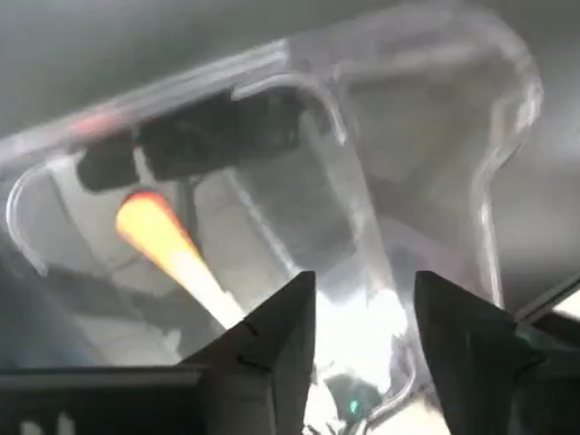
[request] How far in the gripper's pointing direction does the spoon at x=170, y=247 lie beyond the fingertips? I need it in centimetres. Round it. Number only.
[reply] 7
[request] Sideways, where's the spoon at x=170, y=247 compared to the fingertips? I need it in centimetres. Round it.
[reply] left by 9
